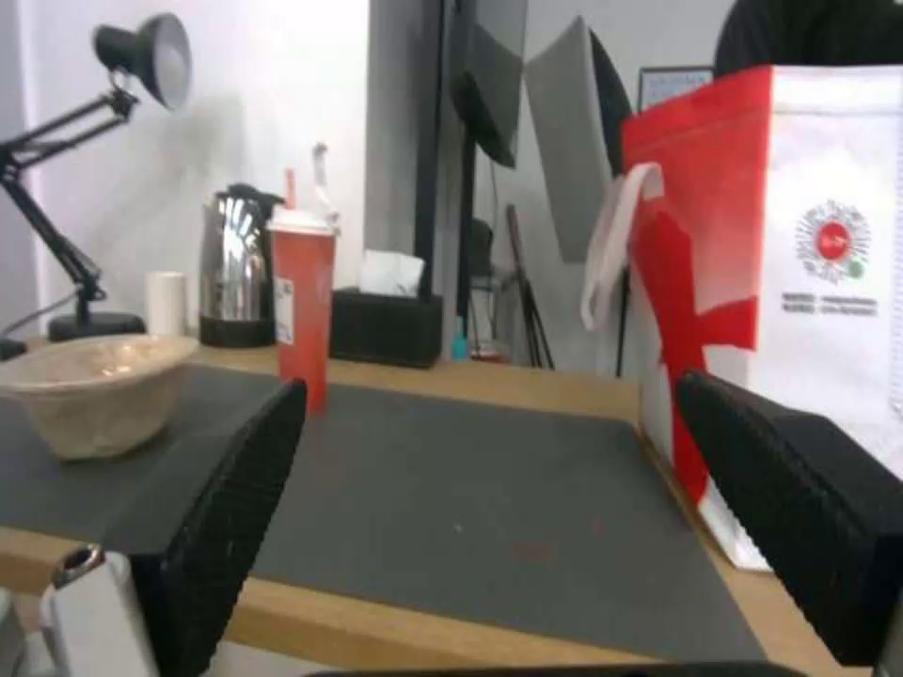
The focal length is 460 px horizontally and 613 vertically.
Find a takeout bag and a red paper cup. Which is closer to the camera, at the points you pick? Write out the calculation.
Takeout bag: pixel (753, 212), depth ≈ 34.3 cm
Red paper cup: pixel (302, 238), depth ≈ 54.2 cm
Compare the depths: 34.3 < 54.2
Closer: takeout bag
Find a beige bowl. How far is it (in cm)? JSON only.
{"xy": [99, 396], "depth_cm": 39.5}
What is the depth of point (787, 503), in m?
0.086
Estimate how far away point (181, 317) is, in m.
0.870
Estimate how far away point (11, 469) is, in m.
0.401
